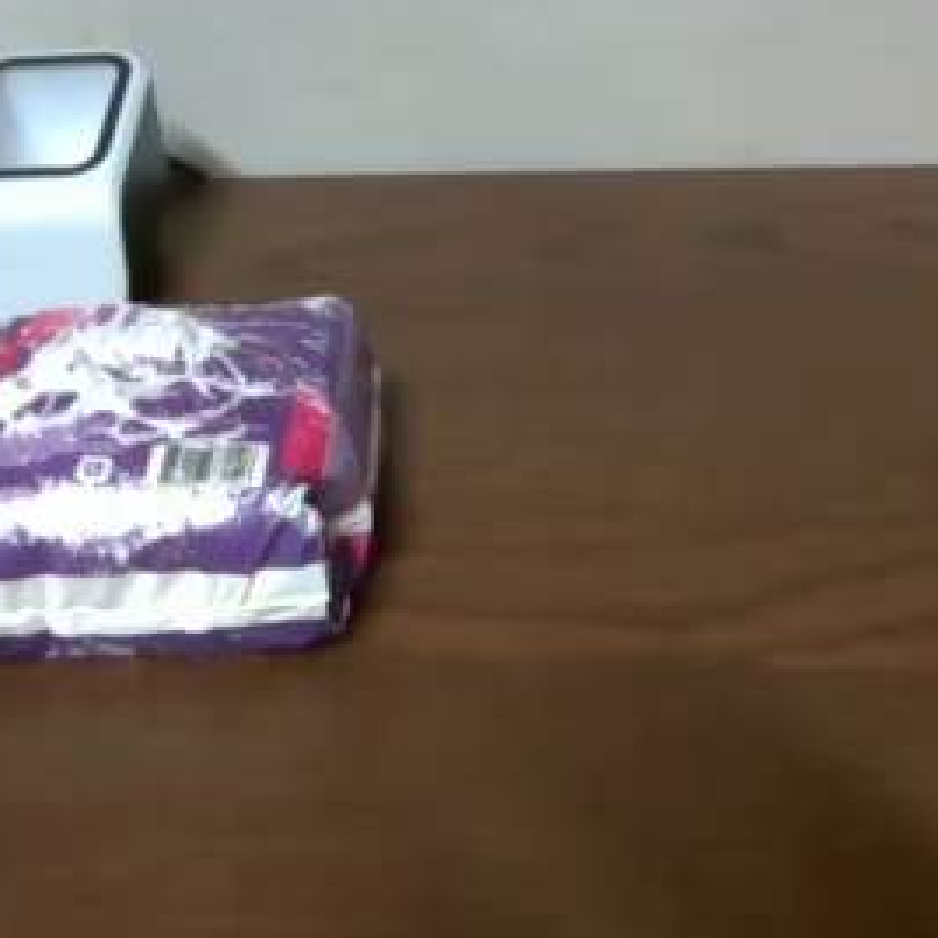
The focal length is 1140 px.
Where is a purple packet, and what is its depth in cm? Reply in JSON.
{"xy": [127, 519], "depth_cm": 30.0}
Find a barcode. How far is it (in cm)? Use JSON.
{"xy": [190, 460], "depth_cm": 31.1}
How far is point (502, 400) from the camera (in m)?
0.431
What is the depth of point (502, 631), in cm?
33.1
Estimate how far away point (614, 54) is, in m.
0.578
